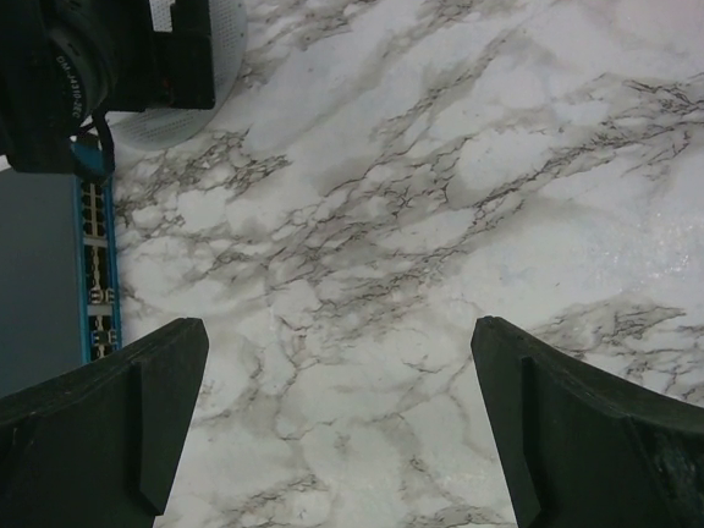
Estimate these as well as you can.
Query: Say the depth of the point at <682, 524>. Reply in plain English.
Result: The camera is 2.3 in from the point at <682, 524>.
Query: Where along the depth axis is the point at <16, 429>, counting from the camera? Reply in plain English.
Result: About 2.7 in.
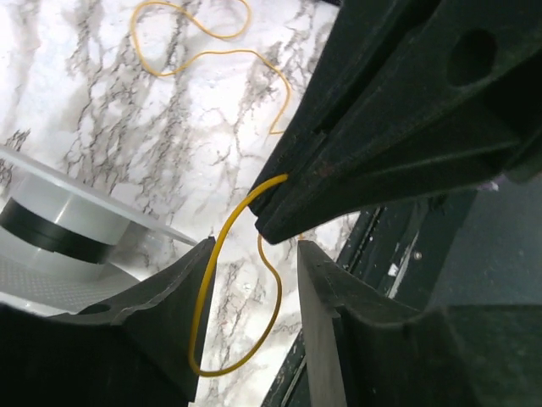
Query: Say the depth of the point at <383, 289>. Reply in plain English.
Result: The camera is 17.6 in from the point at <383, 289>.
Query: Where along the depth axis is the point at <291, 63>, counting from the camera? Reply in plain English.
Result: About 16.9 in.
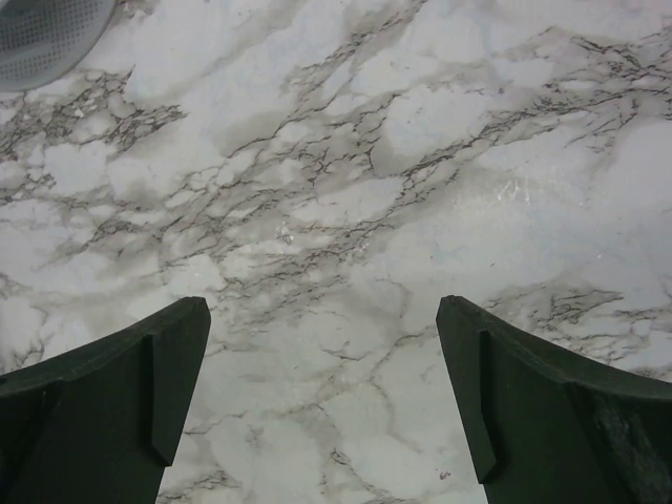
Query: Say the depth of the point at <498, 168>. Reply in plain English.
Result: The camera is 10.0 in from the point at <498, 168>.
Query: Where along the depth axis is the point at <248, 76>, counting from the camera? Reply in plain English.
Result: About 11.2 in.
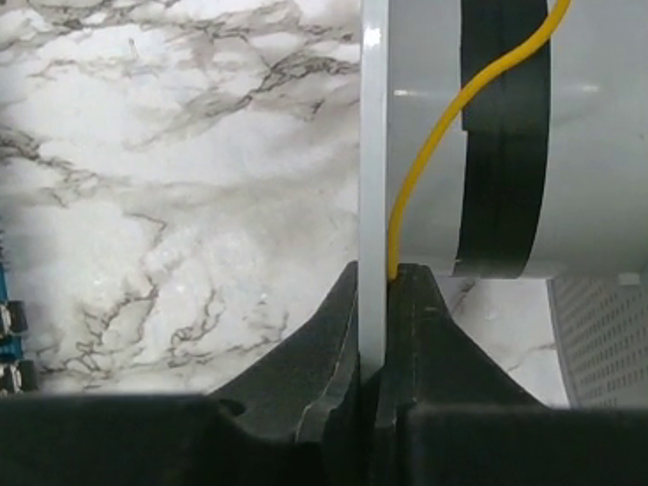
Query: Say the depth of the point at <373, 181>. Reply in plain English.
Result: The camera is 3.7 in from the point at <373, 181>.
Query: Where along the depth axis is the point at <352, 142>, counting from the camera? Reply in plain English.
Result: About 12.3 in.
